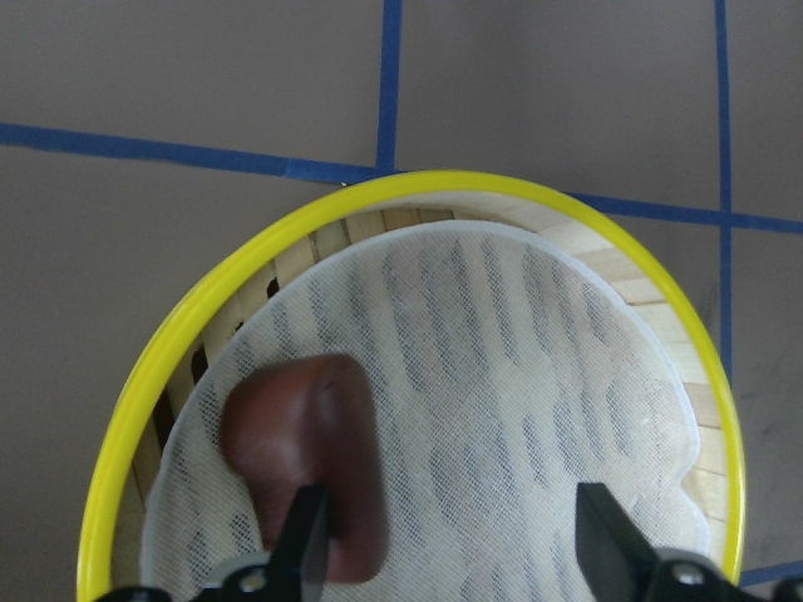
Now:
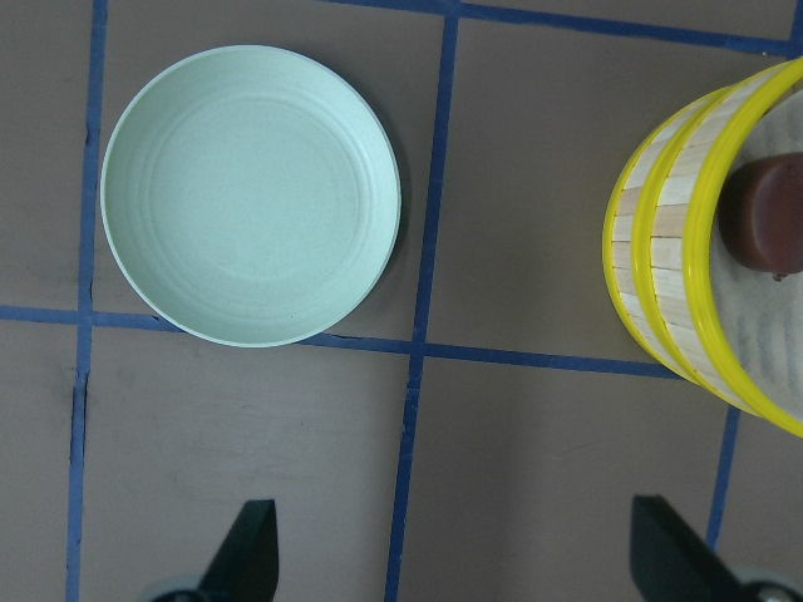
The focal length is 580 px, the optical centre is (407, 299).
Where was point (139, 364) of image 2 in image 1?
out of view
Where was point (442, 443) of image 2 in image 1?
out of view
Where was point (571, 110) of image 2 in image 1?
[30, 279]
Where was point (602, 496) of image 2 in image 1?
out of view
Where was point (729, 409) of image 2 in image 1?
out of view
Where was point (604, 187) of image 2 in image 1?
[105, 400]
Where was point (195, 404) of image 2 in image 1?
out of view
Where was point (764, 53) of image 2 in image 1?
[343, 183]
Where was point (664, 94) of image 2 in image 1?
[196, 246]
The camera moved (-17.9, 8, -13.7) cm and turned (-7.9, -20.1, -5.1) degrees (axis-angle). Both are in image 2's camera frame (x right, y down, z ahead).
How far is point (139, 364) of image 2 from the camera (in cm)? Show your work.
Same point in image 1: out of view, so can't triangulate
Depth ≈ 42.6 cm
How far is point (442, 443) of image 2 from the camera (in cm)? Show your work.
Same point in image 1: out of view, so can't triangulate
Depth ≈ 43.7 cm
